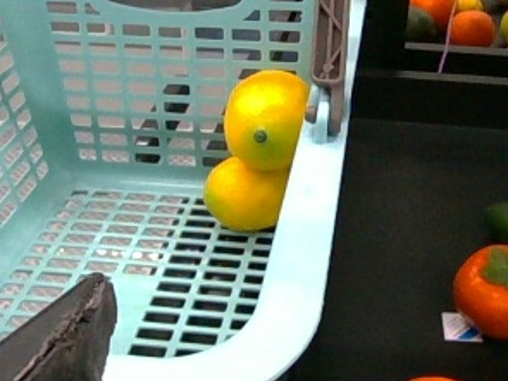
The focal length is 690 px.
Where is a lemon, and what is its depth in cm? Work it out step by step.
Location: (264, 114)
Opposite edges: (251, 166), (275, 70)
Apparent span = √((275 − 251)² + (166 − 70)²) = 99 px
Actual span ≈ 6.3 cm
Depth = focal length × actual span ÷ apparent span = 690 × 6.3 ÷ 99 = 43.9 cm
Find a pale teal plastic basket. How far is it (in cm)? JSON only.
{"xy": [0, 131], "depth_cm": 47.3}
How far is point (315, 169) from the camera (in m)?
0.236
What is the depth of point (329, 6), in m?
0.250
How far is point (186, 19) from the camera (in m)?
0.483
